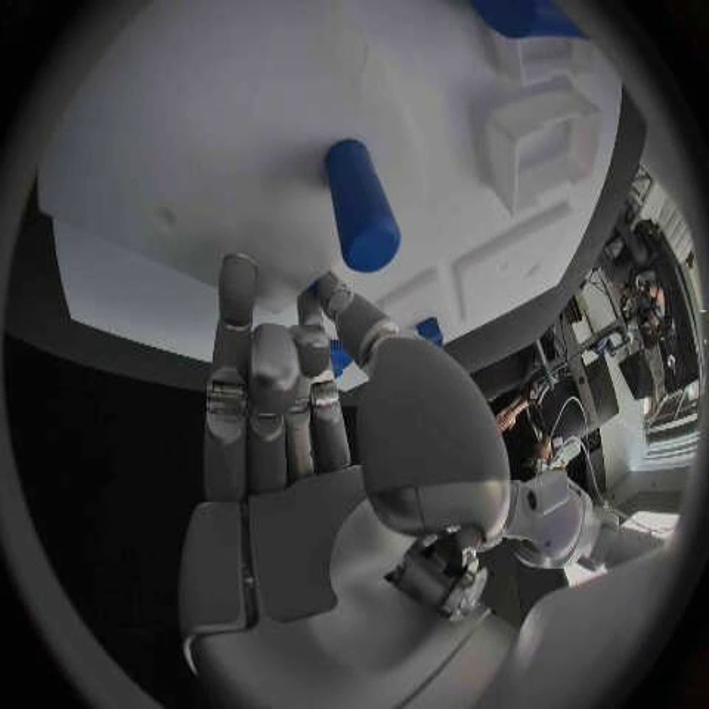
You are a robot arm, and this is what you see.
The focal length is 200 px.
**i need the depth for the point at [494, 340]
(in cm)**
The depth is 34.8 cm.

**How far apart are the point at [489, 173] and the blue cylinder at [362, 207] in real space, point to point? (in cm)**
Around 9.3 cm, point to point.

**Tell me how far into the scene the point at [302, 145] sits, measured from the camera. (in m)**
Looks like 0.062 m.

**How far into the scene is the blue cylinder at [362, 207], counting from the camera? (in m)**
Somewhere near 0.044 m.

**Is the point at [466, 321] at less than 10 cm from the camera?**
no

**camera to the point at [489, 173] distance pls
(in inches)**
Somewhere near 2.9 in.

